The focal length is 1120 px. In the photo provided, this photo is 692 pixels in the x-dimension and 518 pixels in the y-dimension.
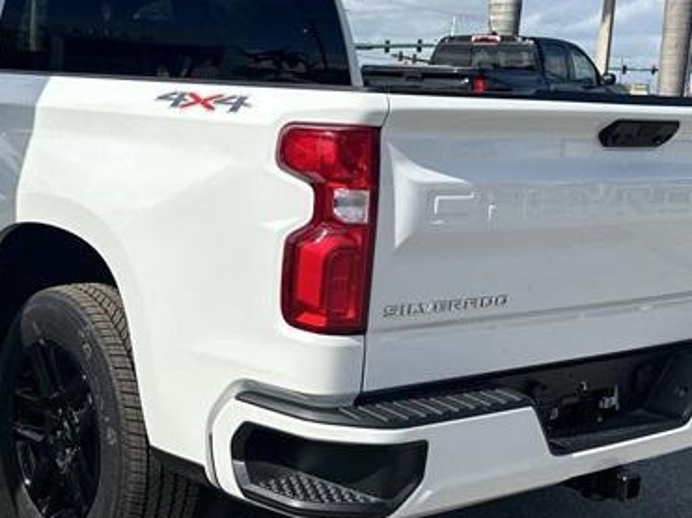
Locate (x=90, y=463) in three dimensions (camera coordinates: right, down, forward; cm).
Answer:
(-78, 62, 336)

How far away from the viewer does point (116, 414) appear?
3.13 meters

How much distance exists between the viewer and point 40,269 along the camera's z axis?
394cm

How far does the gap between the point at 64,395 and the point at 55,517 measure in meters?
0.44

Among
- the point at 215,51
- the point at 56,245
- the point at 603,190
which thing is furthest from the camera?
the point at 215,51

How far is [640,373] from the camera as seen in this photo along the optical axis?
11.6ft

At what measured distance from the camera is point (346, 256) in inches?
104

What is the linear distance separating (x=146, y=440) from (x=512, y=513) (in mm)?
1771

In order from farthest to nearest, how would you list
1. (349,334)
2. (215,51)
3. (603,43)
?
1. (603,43)
2. (215,51)
3. (349,334)

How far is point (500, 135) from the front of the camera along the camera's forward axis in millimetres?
2884

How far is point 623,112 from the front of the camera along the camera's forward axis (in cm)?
317

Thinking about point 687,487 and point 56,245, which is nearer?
point 56,245

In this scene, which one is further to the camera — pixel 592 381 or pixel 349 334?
pixel 592 381

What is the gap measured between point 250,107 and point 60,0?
1924mm

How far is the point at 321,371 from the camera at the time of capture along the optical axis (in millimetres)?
2662

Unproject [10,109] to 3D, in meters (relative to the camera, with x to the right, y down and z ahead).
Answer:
(-1.09, -0.49, 3.60)

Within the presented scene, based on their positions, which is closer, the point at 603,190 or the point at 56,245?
the point at 603,190

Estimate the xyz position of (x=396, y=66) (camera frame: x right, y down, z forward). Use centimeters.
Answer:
(27, -104, 612)

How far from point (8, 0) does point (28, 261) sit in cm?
102

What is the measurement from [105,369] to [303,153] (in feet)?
3.17

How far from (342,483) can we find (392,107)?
2.98ft

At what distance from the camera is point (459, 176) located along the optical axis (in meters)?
2.79

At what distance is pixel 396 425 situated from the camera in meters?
2.67
